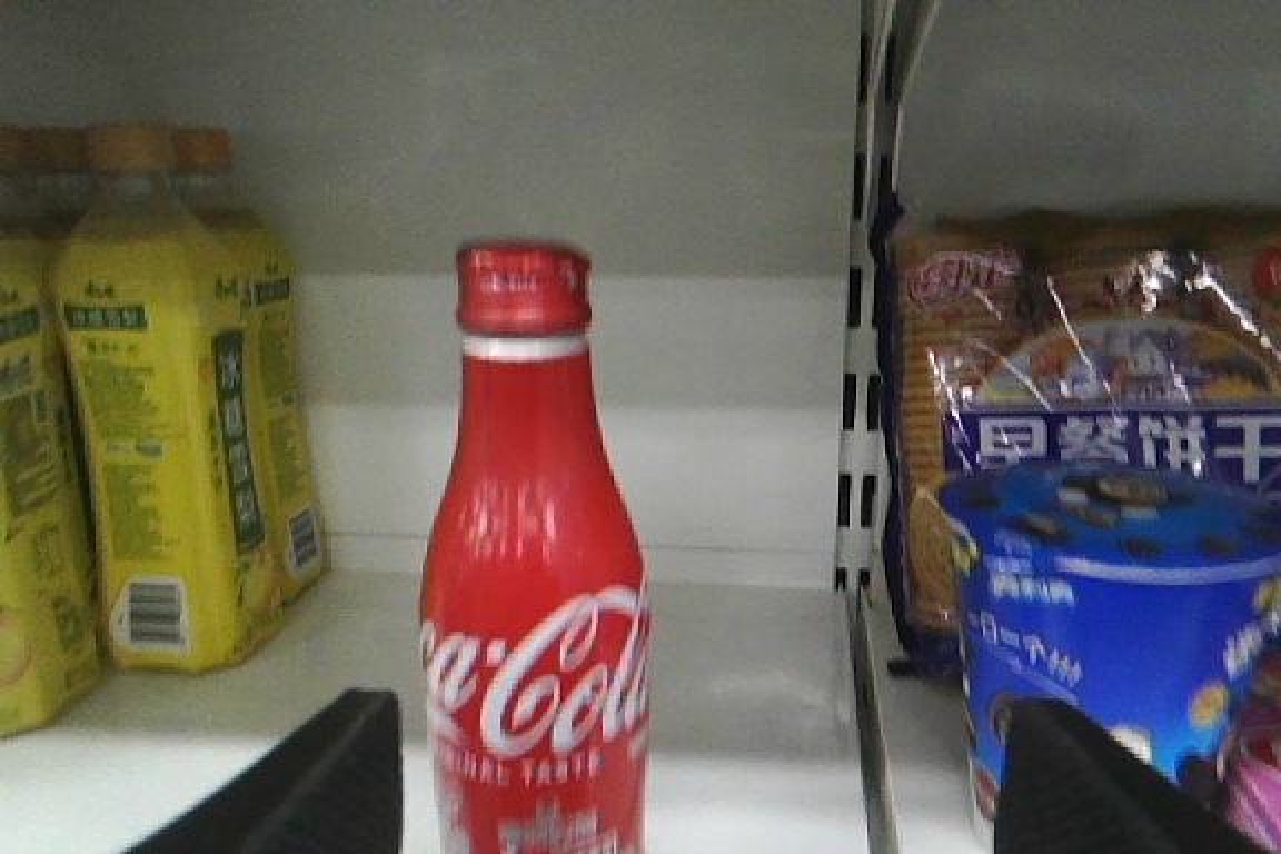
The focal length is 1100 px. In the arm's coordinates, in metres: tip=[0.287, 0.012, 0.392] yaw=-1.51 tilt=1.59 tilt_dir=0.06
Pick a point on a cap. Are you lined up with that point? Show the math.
Cap: at (521, 288)
Spot straight below the gripper: below the picture
Gap right in the picture ~ -0.037 m
Gap up in the picture ~ 0.119 m
Picture right, in the arm's axes = (cos(yaw), sin(yaw)) = (cos(-1.51), sin(-1.51)) = (0.061, -0.998)
Picture up, in the arm's axes = (-sin(yaw), cos(yaw)) = (0.998, 0.061)
Move = gap right * picture right + gap up * picture up = -0.037 * (0.061, -0.998) + 0.119 * (0.998, 0.061) = (0.117, 0.044) m
Target = tip + move = (0.287, 0.012) + (0.117, 0.044) = (0.404, 0.056) m
Length of the move = sqrt(0.117**2 + 0.044**2) = 0.125 m
Lined up (within 0.02 m)? 0.125 >= 0.02, so no
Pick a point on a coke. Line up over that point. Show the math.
Coke: at (537, 594)
Spot straight below the gripper: below the picture
Gap right in the picture ~ -0.035 m
Gap up in the picture ~ 0.103 m
Picture right, in the arm's axes = (cos(yaw), sin(yaw)) = (cos(-1.51), sin(-1.51)) = (0.061, -0.998)
Picture up, in the arm's axes = (-sin(yaw), cos(yaw)) = (0.998, 0.061)
Move = gap right * picture right + gap up * picture up = -0.035 * (0.061, -0.998) + 0.103 * (0.998, 0.061) = (0.101, 0.041) m
Target = tip + move = (0.287, 0.012) + (0.101, 0.041) = (0.388, 0.053) m
Length of the move = sqrt(0.101**2 + 0.041**2) = 0.109 m
Already lined up (within 0.02 m)? 0.109 >= 0.02, so no
